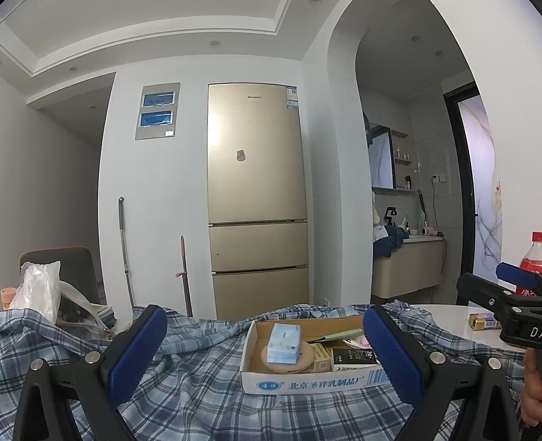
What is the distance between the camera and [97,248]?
285.6 cm

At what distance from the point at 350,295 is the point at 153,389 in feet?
4.542

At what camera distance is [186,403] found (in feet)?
0.677

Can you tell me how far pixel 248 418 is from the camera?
206 millimetres

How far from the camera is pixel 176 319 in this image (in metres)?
0.479

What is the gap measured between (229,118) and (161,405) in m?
1.267

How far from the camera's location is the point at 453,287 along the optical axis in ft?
5.220

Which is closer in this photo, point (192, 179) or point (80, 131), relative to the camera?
point (192, 179)

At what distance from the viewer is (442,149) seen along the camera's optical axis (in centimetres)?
171.7

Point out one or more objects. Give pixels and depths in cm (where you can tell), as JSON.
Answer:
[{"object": "blue tissue pack", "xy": [284, 342], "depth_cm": 29.9}, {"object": "shallow cardboard box", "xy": [315, 380], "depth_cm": 24.8}, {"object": "red ice tea bottle", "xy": [536, 263]}, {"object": "gold fridge", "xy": [258, 198], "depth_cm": 122.0}, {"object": "blue-and-white plaid shirt", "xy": [227, 408], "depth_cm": 22.2}, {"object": "white plastic bag", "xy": [37, 286]}]

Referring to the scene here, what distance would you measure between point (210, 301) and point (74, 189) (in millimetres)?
2608

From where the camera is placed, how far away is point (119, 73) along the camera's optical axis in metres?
1.492

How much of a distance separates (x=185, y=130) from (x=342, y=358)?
177.4cm

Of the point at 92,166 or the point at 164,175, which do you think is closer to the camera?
the point at 164,175

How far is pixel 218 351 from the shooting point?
36.7cm

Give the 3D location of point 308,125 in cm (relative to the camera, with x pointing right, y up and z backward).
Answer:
(30.8, 78.8, -182.8)

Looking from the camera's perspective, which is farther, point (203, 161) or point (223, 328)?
point (203, 161)

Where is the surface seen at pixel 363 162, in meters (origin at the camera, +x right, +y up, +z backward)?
(0.608, 0.387, -1.443)
